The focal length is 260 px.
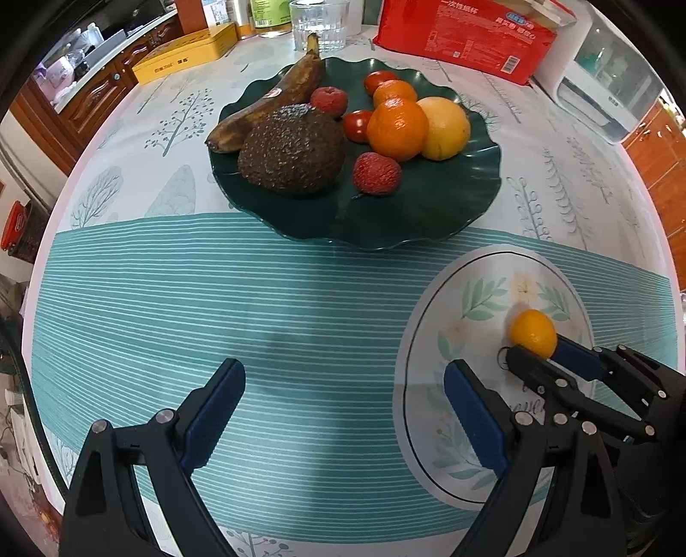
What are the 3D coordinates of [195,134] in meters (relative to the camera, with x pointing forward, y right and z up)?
(0.201, -0.147, 0.157)

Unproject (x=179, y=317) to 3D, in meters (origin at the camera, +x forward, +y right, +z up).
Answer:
(0.152, -0.109, -0.018)

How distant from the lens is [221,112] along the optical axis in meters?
0.175

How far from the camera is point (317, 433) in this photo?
13.7 centimetres

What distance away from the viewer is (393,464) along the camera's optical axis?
132mm

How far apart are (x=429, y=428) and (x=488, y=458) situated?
0.082 meters

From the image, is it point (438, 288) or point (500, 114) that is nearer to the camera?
point (438, 288)

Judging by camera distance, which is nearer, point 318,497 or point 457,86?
point 318,497

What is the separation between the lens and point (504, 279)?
0.549ft

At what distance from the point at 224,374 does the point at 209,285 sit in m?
0.084

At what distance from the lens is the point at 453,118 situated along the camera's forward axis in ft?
0.493

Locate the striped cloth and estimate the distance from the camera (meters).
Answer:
(215,309), 0.155 meters

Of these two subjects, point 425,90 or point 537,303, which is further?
point 425,90

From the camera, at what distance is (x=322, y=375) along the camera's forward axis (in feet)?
0.482

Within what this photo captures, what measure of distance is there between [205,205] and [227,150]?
4.7 centimetres

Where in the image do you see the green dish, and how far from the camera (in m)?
(450,202), 0.167 m

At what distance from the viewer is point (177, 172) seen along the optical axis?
0.613 feet

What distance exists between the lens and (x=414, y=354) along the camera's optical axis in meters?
0.152

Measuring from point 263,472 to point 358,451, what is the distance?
6.0 centimetres
